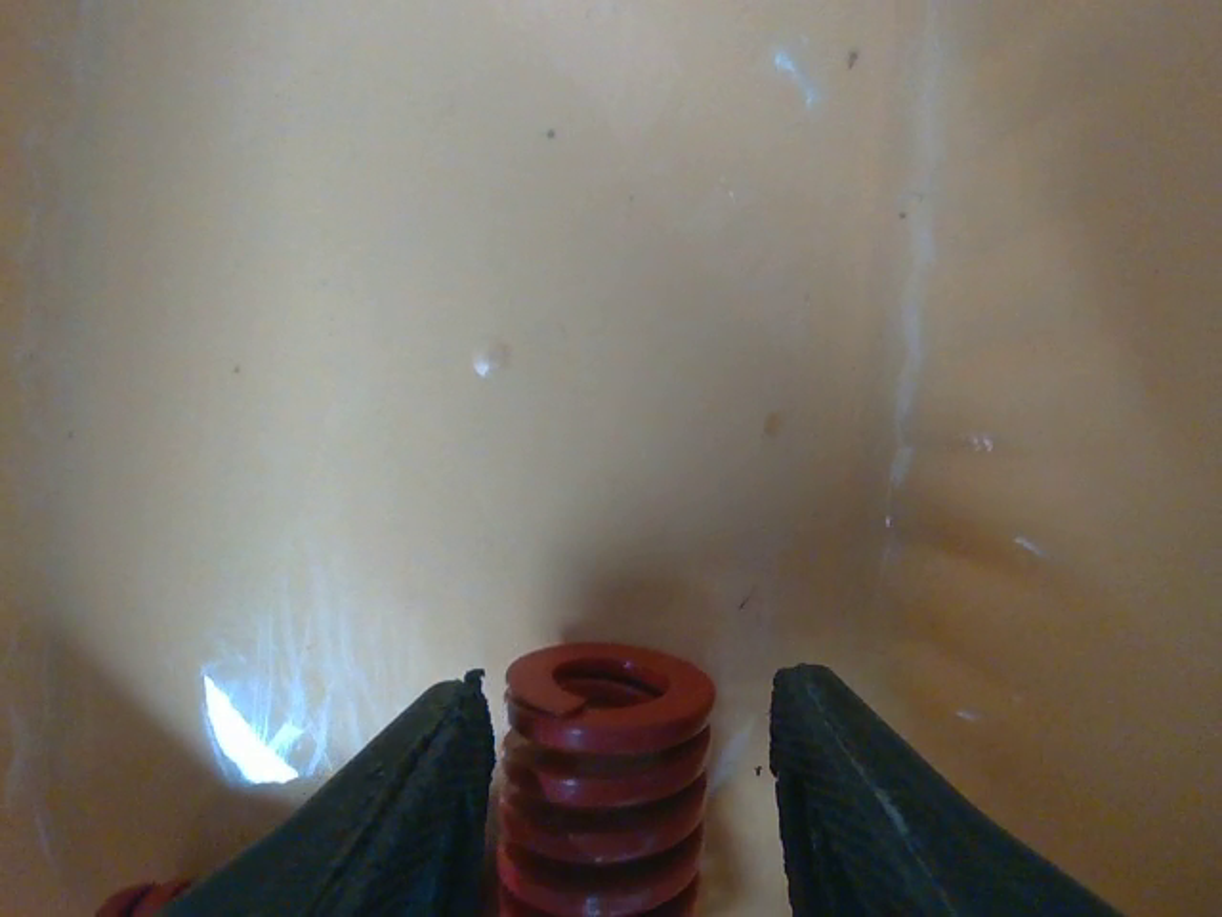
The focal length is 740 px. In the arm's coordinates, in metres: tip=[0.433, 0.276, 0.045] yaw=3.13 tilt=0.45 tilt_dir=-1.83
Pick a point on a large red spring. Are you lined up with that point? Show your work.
Large red spring: at (600, 812)
Going straight down, the gripper lands at: (612, 711)
Error right in the image ~ -0.003 m
Error up in the image ~ -0.007 m
Image right, in the arm's axes = (cos(yaw), sin(yaw)) = (cos(3.13), sin(3.13)) = (-1.000, 0.012)
Image up, in the arm's axes = (-sin(yaw), cos(yaw)) = (-0.012, -1.000)
Move = error right * image right + error up * image up = -0.003 * (-1.000, 0.012) + (-0.007) * (-0.012, -1.000) = (0.003, 0.007) m
Goal = tip + move = (0.433, 0.276) + (0.003, 0.007) = (0.436, 0.283) m
Distance to move = sqrt(0.003**2 + 0.007**2) = 0.008 m
Lined up (within 0.02 m)? 0.008 < 0.02, so yes
